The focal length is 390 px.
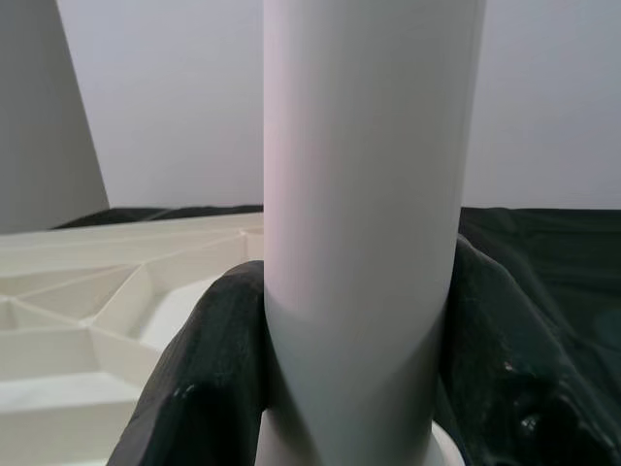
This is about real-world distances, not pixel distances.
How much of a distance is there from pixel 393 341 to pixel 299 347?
0.016 meters

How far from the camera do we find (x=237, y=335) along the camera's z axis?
6.3 cm

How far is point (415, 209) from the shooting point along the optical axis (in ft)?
0.204

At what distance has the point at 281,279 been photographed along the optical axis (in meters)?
0.068

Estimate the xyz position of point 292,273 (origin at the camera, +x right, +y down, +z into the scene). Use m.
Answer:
(-0.003, 0.008, 0.066)

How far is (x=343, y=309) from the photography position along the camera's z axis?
0.209 ft

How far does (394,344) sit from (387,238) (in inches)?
0.72

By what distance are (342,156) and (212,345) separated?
35 millimetres

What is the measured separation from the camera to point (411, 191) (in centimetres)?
6.1

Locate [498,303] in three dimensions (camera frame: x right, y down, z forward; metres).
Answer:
(0.030, 0.012, 0.063)

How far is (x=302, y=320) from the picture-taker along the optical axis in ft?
0.219

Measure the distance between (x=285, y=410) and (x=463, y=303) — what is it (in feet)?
0.124

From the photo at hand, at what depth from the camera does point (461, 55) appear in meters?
0.061

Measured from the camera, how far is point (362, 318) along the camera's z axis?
64 millimetres

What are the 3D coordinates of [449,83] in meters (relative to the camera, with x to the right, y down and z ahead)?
(0.021, -0.023, 0.061)

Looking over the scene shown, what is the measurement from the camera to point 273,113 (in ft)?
0.220
